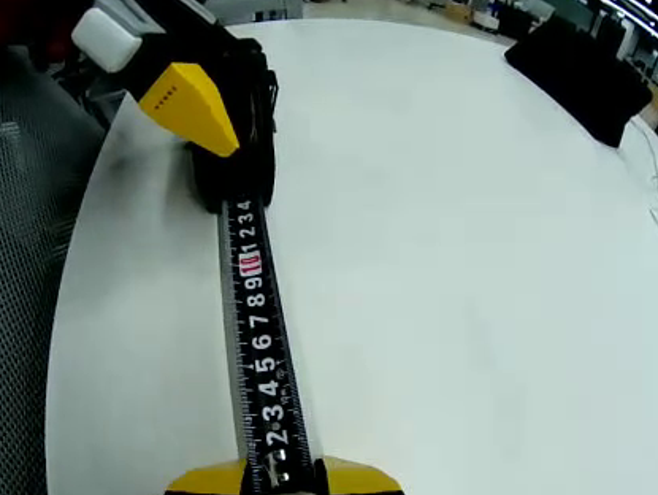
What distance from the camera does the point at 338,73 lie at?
31.4 centimetres

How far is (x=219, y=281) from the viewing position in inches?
6.33

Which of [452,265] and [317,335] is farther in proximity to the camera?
[452,265]

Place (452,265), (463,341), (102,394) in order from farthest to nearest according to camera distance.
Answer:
(452,265), (463,341), (102,394)

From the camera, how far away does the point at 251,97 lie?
151 millimetres

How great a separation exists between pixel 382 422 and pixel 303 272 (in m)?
0.082

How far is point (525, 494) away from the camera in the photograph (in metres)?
0.109

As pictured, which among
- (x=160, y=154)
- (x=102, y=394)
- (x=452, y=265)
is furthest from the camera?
(x=160, y=154)

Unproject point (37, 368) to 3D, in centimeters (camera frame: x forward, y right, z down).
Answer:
(13.2, -16.9, 6.5)

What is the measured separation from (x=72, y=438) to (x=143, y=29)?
7.61 inches

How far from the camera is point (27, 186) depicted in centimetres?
16.2

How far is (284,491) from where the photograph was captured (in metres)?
0.097

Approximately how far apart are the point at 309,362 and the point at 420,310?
0.202 ft

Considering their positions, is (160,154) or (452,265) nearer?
(452,265)

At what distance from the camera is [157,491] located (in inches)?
3.85

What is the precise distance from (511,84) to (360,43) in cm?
21.2

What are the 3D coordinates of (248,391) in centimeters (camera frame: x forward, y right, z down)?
(11.9, -3.0, 5.5)

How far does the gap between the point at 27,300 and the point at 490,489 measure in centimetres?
27.5

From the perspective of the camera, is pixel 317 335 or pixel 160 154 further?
pixel 160 154

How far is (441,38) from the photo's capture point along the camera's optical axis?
462 mm

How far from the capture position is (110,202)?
0.622 ft

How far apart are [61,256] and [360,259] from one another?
200 millimetres

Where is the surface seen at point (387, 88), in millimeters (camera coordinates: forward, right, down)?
(304, 62, -158)
